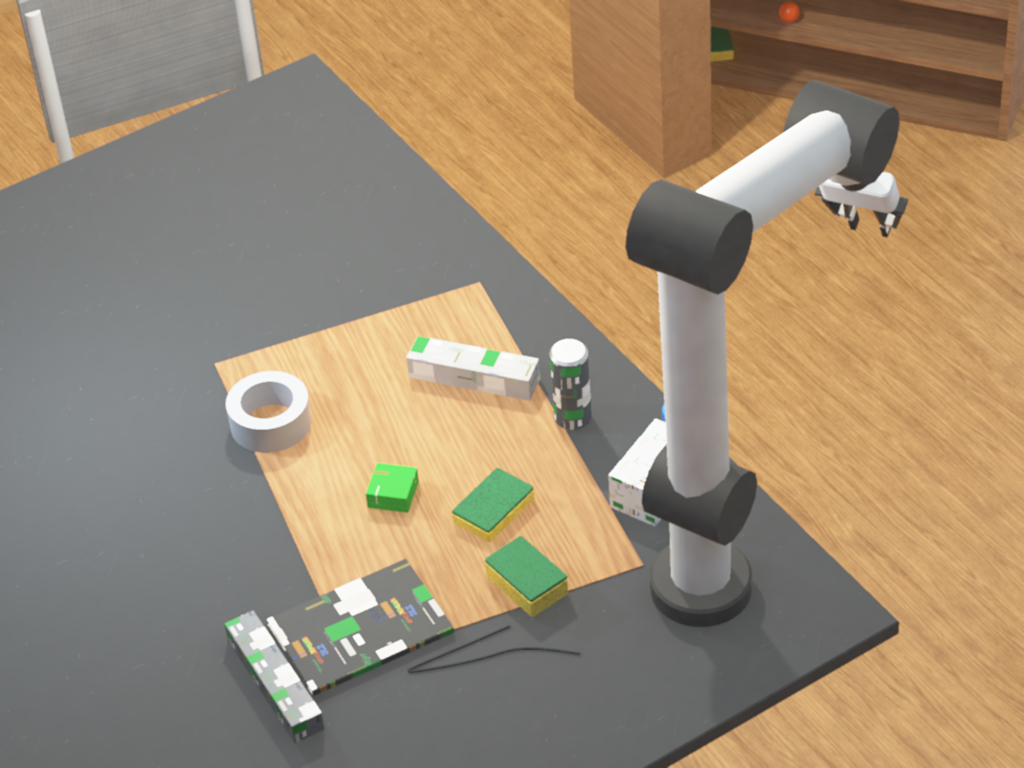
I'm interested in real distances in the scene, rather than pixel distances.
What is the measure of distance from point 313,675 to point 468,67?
8.690 feet

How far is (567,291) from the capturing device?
17.312ft

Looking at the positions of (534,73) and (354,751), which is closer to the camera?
(354,751)

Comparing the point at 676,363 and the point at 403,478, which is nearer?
the point at 676,363

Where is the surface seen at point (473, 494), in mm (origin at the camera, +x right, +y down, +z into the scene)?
(-53, 151, 3594)

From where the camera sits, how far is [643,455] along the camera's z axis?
357.5 cm

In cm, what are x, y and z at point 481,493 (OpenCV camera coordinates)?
(-4.2, 15.0, 359.4)

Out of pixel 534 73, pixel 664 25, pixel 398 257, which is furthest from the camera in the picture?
pixel 534 73

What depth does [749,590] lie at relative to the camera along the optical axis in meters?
3.445

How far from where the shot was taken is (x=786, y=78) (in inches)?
224.10

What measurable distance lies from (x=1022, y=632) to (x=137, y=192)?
1.709 meters

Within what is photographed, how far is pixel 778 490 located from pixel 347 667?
1619mm

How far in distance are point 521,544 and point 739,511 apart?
1.079 feet

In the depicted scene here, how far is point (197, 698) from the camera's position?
3404 millimetres

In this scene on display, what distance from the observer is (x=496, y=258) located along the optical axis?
3.977 m

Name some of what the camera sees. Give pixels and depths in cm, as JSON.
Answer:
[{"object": "sponge", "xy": [493, 504], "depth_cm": 357.8}]

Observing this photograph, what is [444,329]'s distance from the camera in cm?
386.9

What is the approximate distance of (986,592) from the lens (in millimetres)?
4650
